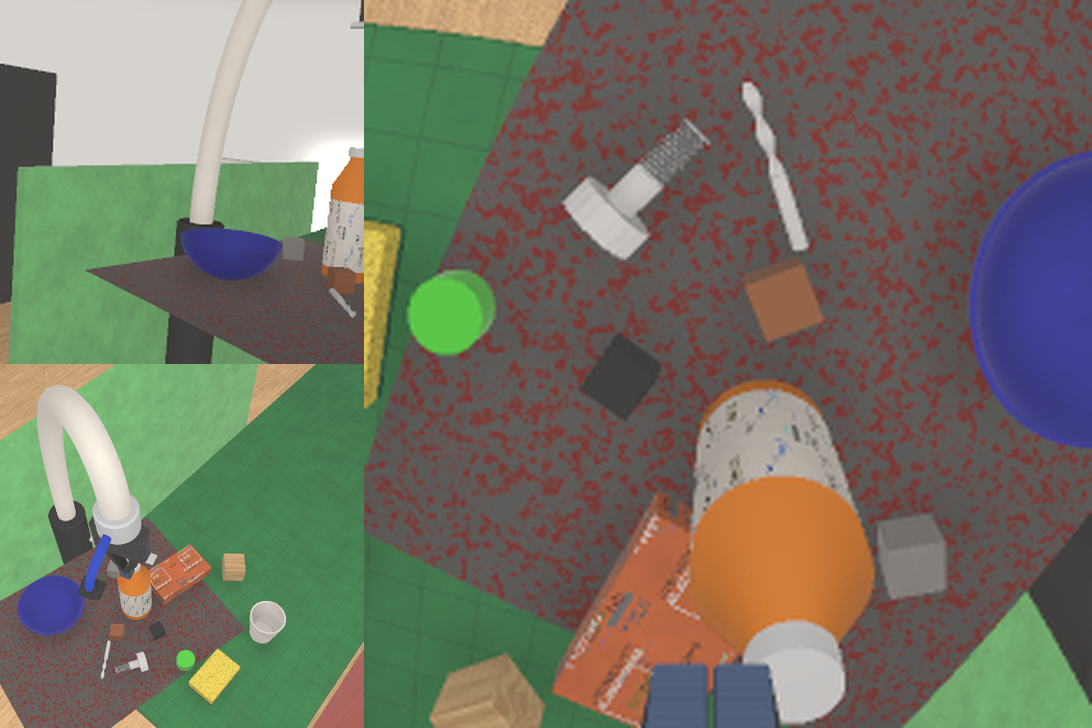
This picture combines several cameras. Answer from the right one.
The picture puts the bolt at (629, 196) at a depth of 31.4 cm.
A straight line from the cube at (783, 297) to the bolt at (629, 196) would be 8.1 cm long.
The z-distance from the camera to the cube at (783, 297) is 32.8 cm.
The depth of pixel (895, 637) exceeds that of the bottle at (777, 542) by 18.2 cm.
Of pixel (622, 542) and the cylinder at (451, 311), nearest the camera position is the cylinder at (451, 311).
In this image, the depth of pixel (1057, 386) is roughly 35.2 cm.
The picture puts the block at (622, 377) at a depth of 33.8 cm.
